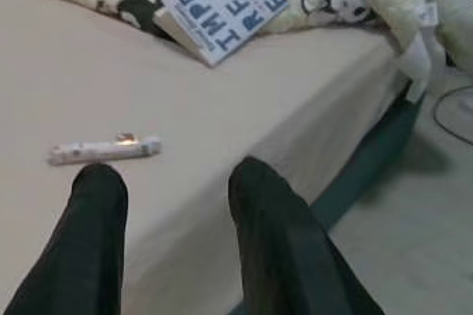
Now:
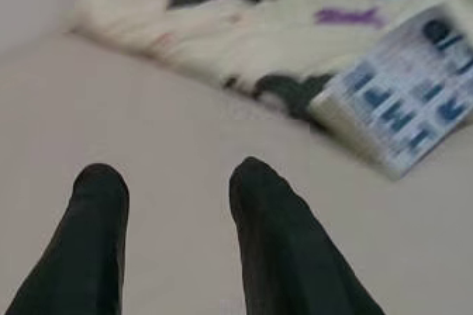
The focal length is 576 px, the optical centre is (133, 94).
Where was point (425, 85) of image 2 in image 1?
[235, 2]
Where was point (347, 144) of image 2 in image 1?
[179, 45]
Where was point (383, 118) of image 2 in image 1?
[203, 25]
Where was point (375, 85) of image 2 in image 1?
[198, 1]
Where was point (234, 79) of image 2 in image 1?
[101, 2]
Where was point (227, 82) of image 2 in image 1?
[97, 5]
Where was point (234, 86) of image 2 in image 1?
[102, 8]
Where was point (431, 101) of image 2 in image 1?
[239, 14]
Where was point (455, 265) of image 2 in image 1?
[232, 113]
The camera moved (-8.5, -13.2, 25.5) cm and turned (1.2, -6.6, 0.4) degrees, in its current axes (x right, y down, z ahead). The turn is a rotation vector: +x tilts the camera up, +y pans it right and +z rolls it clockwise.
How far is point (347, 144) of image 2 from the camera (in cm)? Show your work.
Same point in image 1: (179, 45)
Lens distortion: small
With the camera's turn undone = (179, 45) rotated by (-1.2, 6.6, -0.4) degrees = (246, 56)
Parallax in x = 246 - 347 = -101 px
Pixels from centre = 246 - 133 = 113 px
Depth = (focal length * move right - pixels from centre * move ahead) / parallax = (576 * (-8.5) - 113 * 25.5) / (-101) = (-4896 - 2881.5) / (-101) = -7777.5 / (-101) = 77.0 cm
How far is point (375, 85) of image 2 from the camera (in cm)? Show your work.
Same point in image 1: (198, 1)
Lens distortion: small
With the camera's turn undone = (198, 1) rotated by (-1.2, 6.6, -0.4) degrees = (265, 11)
Parallax in x = 265 - 375 = -110 px
Pixels from centre = 265 - 133 = 132 px
Depth = (focal length * move right - pixels from centre * move ahead) / parallax = (576 * (-8.5) - 132 * 25.5) / (-110) = (-4896 - 3366) / (-110) = -8262 / (-110) = 75.1 cm
